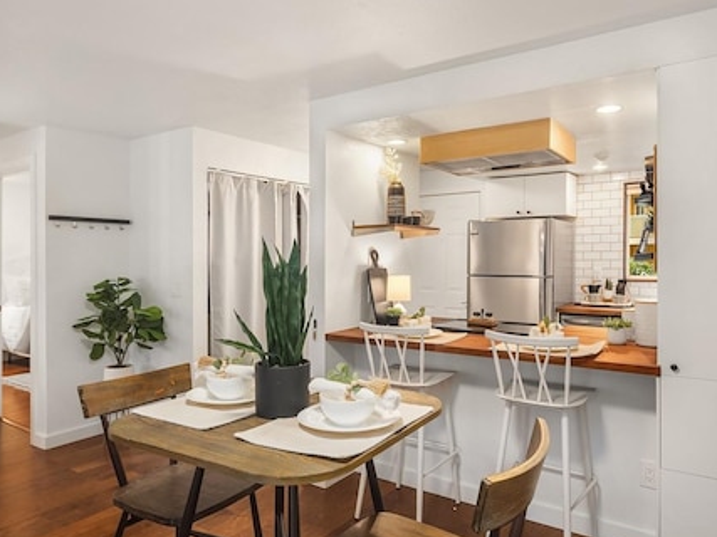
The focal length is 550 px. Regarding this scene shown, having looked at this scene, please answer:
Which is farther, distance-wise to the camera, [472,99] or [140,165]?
[140,165]

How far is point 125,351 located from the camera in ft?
13.8

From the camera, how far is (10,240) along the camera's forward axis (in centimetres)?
647

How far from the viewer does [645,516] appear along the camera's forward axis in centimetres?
254

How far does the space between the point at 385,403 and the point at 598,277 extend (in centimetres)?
427

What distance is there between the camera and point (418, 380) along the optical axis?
2.89 metres

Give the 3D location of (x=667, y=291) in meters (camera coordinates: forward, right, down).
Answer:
(2.25, 1.28, 0.10)

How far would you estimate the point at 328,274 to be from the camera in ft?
11.1

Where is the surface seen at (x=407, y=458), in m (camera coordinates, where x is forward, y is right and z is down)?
(3.29, 0.30, 1.16)

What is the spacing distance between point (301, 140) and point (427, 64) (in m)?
1.88

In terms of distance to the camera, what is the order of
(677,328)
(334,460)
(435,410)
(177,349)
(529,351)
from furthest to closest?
(177,349)
(529,351)
(677,328)
(435,410)
(334,460)

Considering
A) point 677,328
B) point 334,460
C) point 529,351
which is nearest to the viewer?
point 334,460

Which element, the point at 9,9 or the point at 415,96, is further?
the point at 415,96

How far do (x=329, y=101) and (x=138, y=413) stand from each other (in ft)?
7.65

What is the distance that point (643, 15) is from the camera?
2275 millimetres

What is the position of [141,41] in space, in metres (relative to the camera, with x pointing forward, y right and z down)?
(2.56, -0.98, -1.03)

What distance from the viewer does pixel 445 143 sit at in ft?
11.3

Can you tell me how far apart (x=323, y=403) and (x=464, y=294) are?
3.85 metres

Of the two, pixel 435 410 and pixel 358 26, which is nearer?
pixel 435 410

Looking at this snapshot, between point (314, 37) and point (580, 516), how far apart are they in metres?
2.63

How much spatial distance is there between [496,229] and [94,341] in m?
3.48

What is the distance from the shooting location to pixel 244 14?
2274mm

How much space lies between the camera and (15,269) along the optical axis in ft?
20.9
